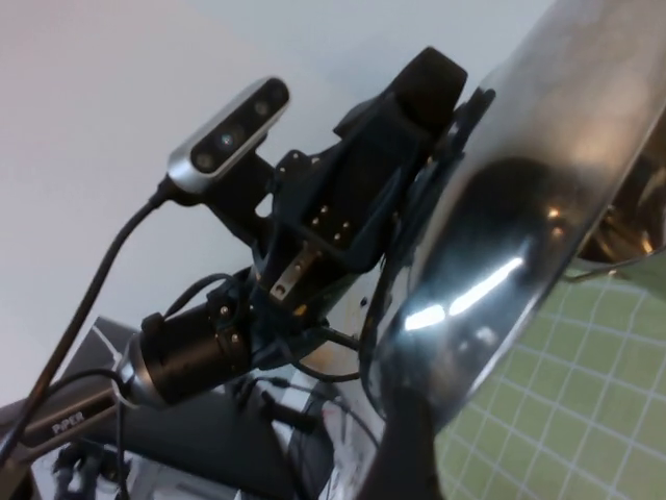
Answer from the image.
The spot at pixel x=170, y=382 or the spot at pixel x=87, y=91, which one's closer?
The spot at pixel x=170, y=382.

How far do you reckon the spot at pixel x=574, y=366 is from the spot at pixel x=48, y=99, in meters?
~0.705 m.

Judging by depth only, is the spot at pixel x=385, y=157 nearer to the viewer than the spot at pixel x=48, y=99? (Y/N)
Y.

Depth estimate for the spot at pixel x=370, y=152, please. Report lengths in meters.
~0.288 m.

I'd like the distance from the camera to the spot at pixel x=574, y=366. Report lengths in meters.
~0.544 m.

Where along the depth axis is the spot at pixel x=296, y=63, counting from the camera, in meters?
~0.888 m.

